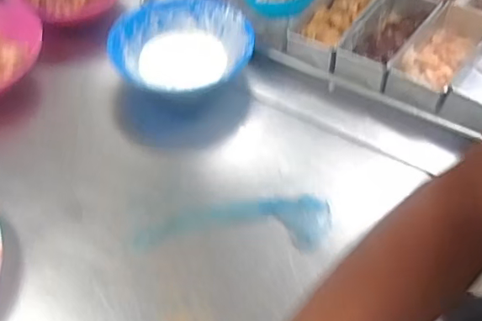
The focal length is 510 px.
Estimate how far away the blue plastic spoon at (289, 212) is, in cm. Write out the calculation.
Edge pixels: (137, 232), (328, 232)
True size across the line of sight: about 23.2 cm
Apparent size = 328 - 137 = 191 px
Depth = focal length * true size / apparent size = 510 * 23.2 / 191 = 61.9 cm
